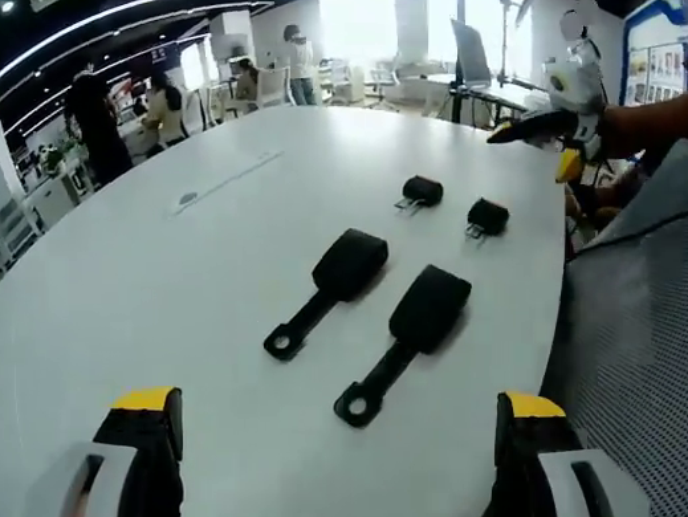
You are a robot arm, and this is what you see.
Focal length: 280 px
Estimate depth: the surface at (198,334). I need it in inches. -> The depth is 9.9 inches.
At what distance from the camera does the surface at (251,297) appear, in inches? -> It's about 11.9 inches away.
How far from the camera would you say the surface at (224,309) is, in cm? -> Approximately 28.3 centimetres.
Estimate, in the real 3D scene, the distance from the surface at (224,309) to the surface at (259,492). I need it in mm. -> The distance is about 194 millimetres.
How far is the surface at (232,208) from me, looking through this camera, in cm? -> The surface at (232,208) sits about 47.1 centimetres away.
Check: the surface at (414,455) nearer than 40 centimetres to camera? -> yes
